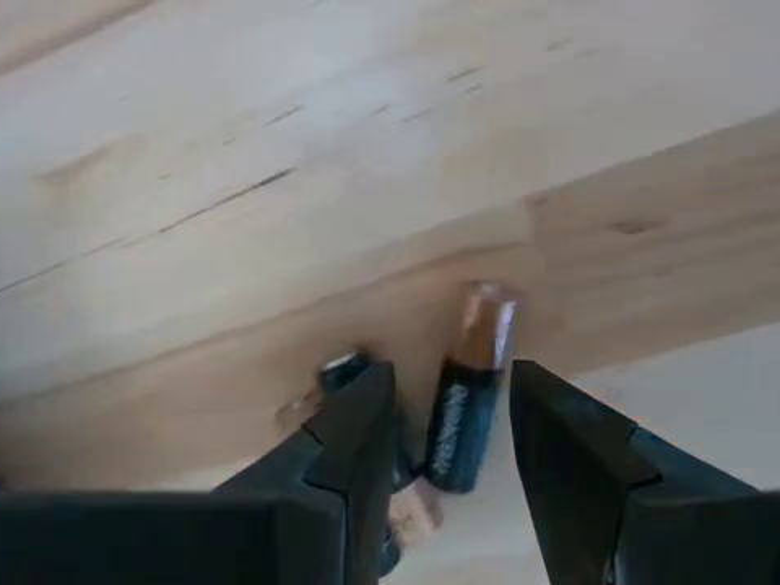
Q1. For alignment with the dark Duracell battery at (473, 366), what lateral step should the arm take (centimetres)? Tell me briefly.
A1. Just about 0.6 cm right.

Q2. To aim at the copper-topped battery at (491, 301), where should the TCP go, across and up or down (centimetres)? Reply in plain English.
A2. 1.0 cm right and 1.4 cm up in the gripper's own frame.

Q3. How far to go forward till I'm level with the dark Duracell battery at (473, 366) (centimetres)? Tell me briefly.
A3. 0.8 cm ahead.

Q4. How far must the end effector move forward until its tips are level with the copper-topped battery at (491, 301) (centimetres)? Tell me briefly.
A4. 1.5 cm along the approach axis.

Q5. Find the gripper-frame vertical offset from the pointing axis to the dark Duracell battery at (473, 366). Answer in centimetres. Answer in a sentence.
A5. Moving 0.1 cm up aligns it.

